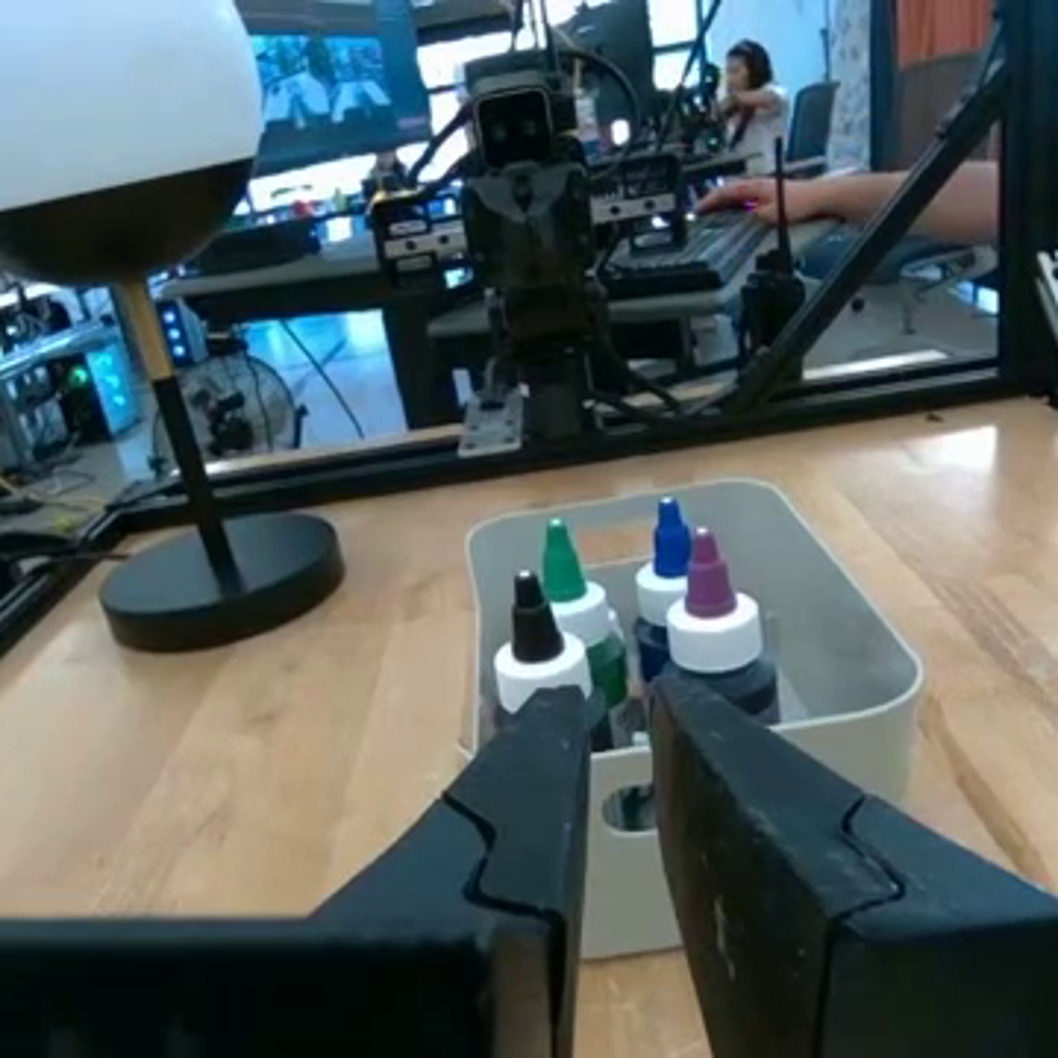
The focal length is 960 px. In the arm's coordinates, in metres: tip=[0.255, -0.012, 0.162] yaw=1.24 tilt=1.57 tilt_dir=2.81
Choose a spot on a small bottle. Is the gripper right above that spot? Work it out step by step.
Small bottle: pixel (718, 642)
Spot straight below the gripper: below the image
Error right in the image: about 0.037 m
Error up in the image: about 0.158 m
Image right, in the arm's axes = (cos(yaw), sin(yaw)) = (cos(1.24), sin(1.24)) = (0.325, 0.946)
Image up, in the arm's axes = (-sin(yaw), cos(yaw)) = (-0.946, 0.325)
Move = error right * image right + error up * image up = 0.037 * (0.325, 0.946) + 0.158 * (-0.946, 0.325) = (-0.137, 0.086) m
Goal = tip + move = (0.255, -0.012) + (-0.137, 0.086) = (0.118, 0.074) m
Distance to move = sqrt((-0.137)^2 + 0.086^2) = 0.162 m
Lined up (within 0.02 m)? 0.162 >= 0.02, so no
